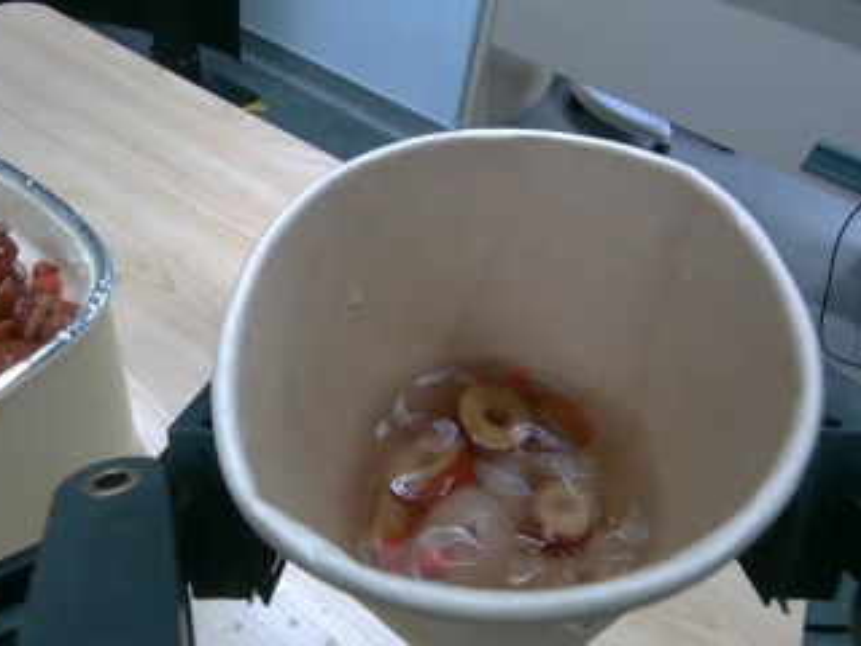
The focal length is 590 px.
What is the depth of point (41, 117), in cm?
45.4
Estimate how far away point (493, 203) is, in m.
0.11
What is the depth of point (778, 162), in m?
1.24
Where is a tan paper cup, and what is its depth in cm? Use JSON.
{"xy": [550, 248], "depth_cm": 11.2}
